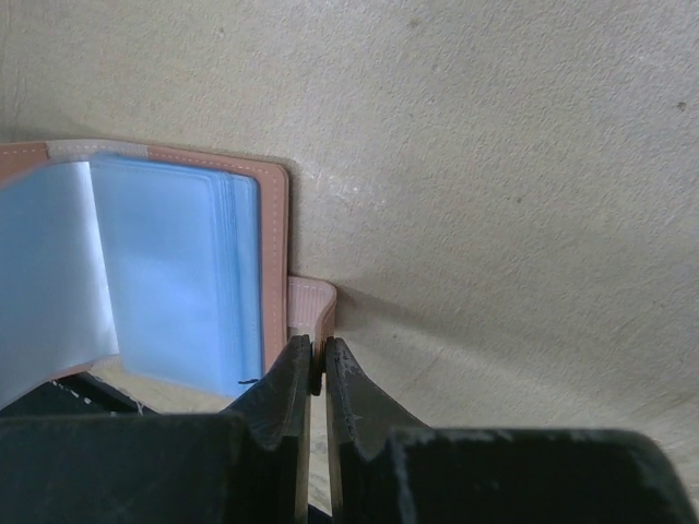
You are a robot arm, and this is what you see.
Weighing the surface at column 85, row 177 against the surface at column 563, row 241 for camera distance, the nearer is the surface at column 563, row 241.
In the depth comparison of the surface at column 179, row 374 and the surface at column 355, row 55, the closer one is the surface at column 355, row 55.
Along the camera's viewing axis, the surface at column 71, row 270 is 18 centimeters out.
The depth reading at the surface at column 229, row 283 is 17 centimeters.
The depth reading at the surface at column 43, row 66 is 18 centimeters.
